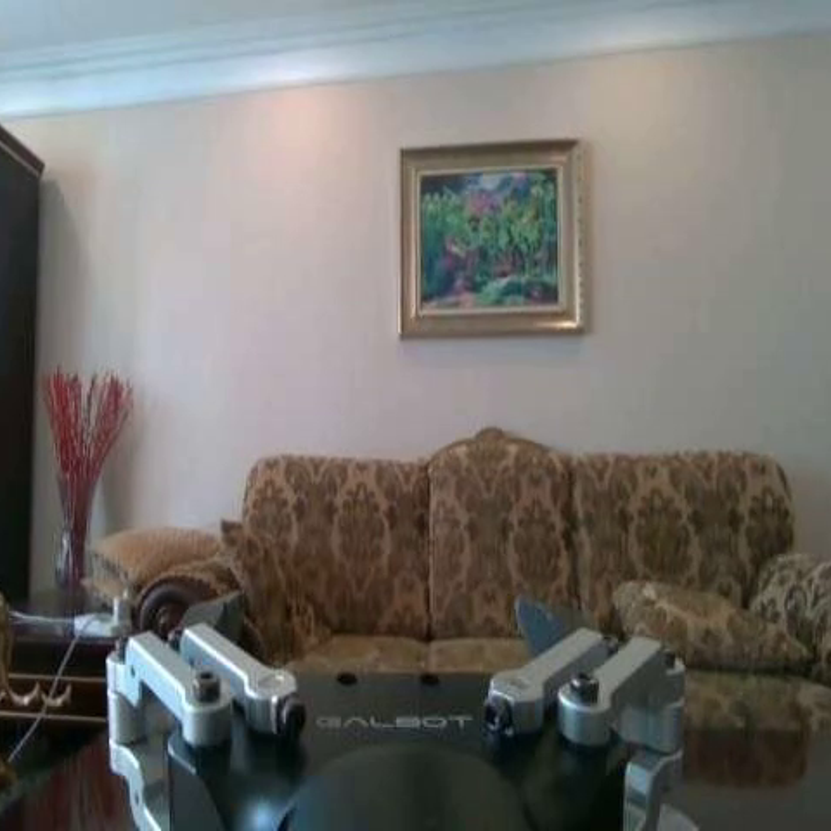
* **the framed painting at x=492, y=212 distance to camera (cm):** 248.1
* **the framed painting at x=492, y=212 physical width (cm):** 77.3
